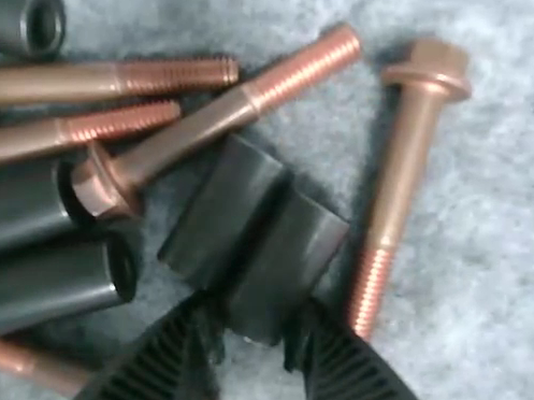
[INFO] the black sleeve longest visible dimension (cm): 4
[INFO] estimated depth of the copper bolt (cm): 12
